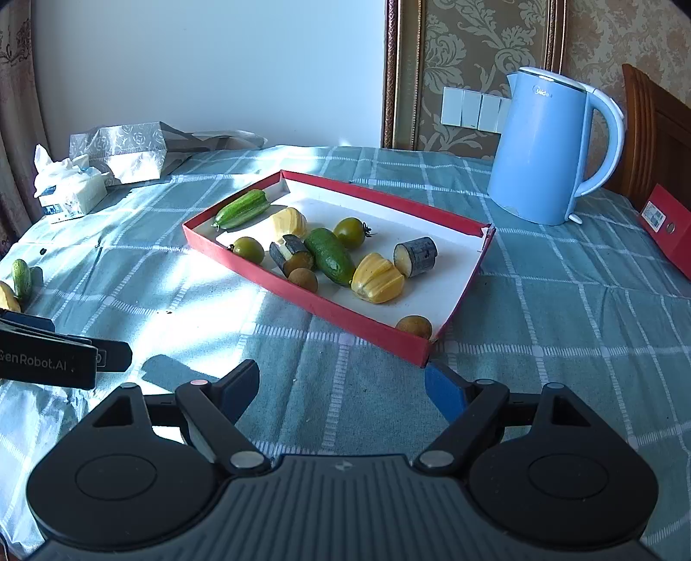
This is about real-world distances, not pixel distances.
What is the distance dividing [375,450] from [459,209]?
35.8 cm

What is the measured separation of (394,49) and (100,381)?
28.40 inches

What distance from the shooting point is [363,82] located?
61.8 cm

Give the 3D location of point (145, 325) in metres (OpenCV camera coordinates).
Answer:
(-0.195, 0.038, 0.279)

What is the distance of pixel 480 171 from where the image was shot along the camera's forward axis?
55.4 centimetres

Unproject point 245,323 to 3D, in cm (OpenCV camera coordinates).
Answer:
(-8.7, 3.3, 28.5)

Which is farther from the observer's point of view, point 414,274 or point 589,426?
point 414,274

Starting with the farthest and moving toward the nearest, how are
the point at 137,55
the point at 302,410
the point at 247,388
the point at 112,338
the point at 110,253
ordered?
1. the point at 137,55
2. the point at 110,253
3. the point at 112,338
4. the point at 302,410
5. the point at 247,388

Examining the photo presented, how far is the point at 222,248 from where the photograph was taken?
31.4 centimetres

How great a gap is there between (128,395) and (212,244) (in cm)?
27.3

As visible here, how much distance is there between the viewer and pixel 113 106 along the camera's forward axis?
70.0 cm

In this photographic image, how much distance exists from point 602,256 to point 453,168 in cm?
31.0

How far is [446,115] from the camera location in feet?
2.02

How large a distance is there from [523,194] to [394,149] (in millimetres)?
348

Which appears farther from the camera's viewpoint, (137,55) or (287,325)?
(137,55)

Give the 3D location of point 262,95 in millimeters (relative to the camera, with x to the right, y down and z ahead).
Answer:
(-193, -466, 671)

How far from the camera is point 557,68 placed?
0.48 m

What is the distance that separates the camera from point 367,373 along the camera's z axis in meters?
0.25

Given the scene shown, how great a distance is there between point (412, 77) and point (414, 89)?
30 millimetres

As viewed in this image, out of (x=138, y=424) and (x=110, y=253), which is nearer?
(x=138, y=424)

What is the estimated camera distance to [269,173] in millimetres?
533

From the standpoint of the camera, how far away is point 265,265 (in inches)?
13.41

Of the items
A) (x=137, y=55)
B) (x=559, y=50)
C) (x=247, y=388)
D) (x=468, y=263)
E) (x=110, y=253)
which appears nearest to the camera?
(x=247, y=388)
